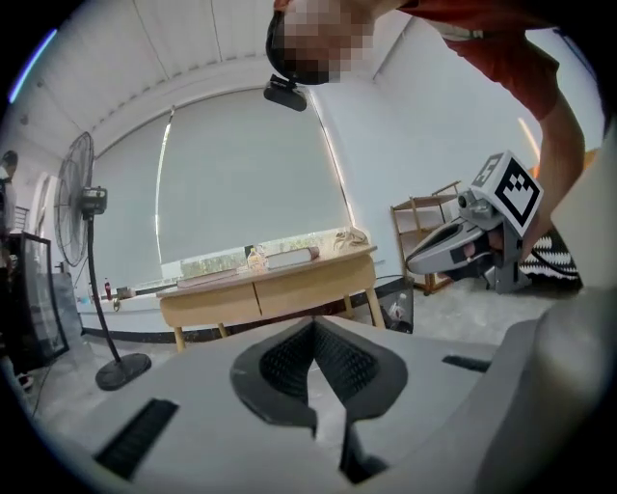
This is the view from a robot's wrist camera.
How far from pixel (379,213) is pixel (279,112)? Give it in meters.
1.355 m
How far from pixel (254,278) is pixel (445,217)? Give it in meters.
1.815 m
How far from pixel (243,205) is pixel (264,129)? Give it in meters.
0.742 m
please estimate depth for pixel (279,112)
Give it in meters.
1.113 m
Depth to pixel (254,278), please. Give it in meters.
0.427 m
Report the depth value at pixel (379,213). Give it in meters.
1.112 m
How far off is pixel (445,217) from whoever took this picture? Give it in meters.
1.202 m
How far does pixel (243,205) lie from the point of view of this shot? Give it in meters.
1.082 m
